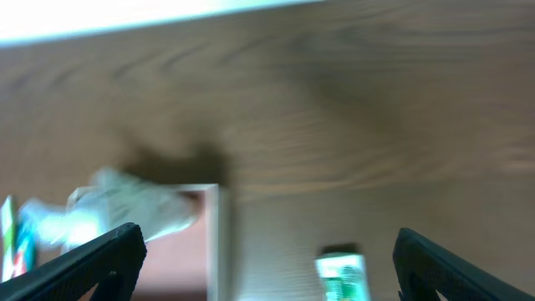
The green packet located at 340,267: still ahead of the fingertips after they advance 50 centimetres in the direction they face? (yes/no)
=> no
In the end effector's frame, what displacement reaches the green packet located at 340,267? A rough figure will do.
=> The gripper should go 10 centimetres right, 23 centimetres down and 20 centimetres forward.
